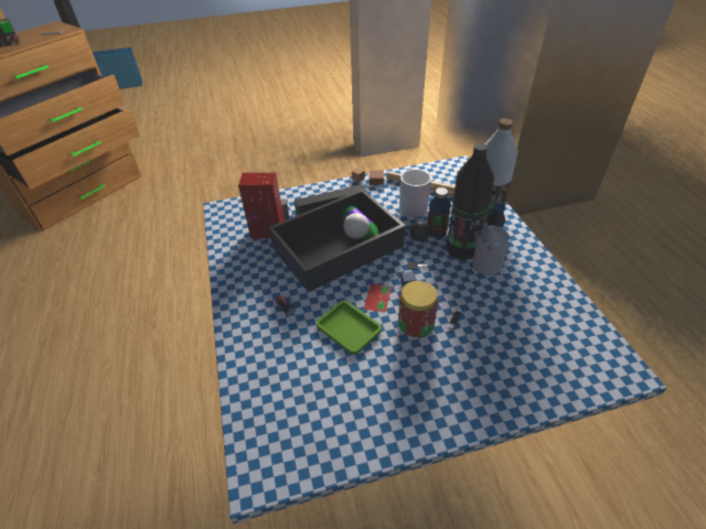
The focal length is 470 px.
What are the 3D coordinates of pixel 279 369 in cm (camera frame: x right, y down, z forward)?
(-15.8, 22.7, 101.8)

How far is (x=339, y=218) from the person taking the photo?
1.36 meters

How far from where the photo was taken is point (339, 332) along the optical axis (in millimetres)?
1082

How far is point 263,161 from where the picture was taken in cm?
280.7

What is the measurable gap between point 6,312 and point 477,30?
2430 mm

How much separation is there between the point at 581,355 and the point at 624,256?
4.482 ft

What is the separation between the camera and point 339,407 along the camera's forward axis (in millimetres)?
951

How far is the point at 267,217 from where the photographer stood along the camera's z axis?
1.27 meters

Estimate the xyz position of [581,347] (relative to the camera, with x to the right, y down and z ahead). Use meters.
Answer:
(0.503, 0.183, 1.038)

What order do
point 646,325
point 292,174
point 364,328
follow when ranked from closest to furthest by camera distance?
point 364,328 → point 646,325 → point 292,174

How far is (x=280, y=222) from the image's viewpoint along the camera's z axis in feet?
4.27

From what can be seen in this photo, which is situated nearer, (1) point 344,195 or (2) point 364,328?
(2) point 364,328

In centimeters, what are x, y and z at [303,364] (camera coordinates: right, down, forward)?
(-10.7, 21.7, 102.6)

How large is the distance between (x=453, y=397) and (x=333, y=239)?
0.56 meters

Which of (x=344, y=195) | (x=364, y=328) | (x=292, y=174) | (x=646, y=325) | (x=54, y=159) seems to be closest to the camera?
(x=364, y=328)

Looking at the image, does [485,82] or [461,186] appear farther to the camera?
[485,82]

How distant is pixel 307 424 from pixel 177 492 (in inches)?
31.44

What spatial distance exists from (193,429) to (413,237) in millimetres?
1001

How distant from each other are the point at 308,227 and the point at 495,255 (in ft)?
1.67

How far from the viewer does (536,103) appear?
1.94 metres

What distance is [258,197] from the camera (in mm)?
1229

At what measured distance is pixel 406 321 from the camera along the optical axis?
3.405ft

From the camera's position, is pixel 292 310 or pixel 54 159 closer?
pixel 292 310
